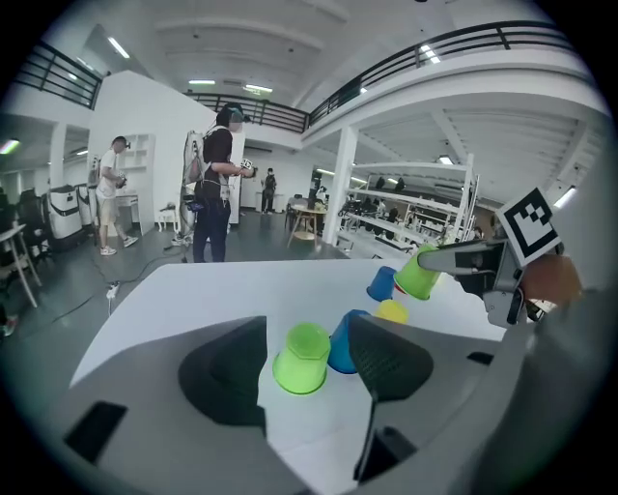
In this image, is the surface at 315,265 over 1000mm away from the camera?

no

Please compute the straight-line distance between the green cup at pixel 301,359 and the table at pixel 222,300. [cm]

21.5cm

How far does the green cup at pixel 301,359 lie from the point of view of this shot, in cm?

12.6cm

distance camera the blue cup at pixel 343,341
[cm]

16.2cm

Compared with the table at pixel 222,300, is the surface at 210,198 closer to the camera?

no

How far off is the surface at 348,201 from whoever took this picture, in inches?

107.0in

